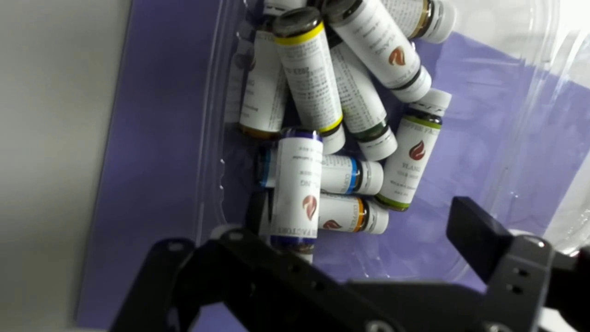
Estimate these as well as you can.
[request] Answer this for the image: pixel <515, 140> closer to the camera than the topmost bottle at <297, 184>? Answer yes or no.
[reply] No
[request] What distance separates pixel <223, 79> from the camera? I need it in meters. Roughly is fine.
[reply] 0.20 meters
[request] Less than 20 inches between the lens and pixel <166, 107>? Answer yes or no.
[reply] Yes
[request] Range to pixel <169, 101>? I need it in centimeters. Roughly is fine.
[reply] 20 centimeters
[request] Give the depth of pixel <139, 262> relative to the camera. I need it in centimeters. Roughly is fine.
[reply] 22 centimeters
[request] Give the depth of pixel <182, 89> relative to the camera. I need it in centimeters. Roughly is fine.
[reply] 19 centimeters
